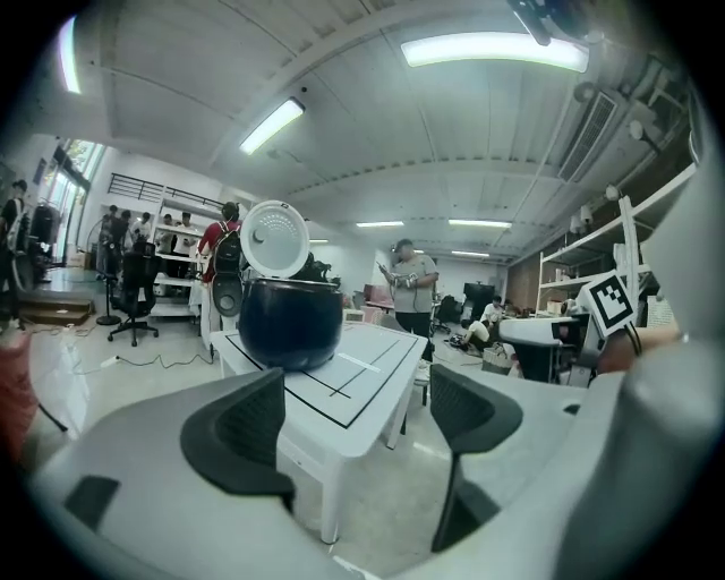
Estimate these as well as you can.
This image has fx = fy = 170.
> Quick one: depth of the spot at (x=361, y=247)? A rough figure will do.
approx. 19 feet
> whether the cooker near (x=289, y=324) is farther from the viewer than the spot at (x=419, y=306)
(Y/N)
N
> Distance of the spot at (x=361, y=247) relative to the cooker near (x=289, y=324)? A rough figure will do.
approx. 18 feet
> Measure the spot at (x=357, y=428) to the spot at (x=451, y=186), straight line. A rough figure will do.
approx. 11 feet
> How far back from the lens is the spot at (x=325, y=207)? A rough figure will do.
approx. 14 feet
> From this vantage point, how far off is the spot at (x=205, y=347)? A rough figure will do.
approx. 5 feet
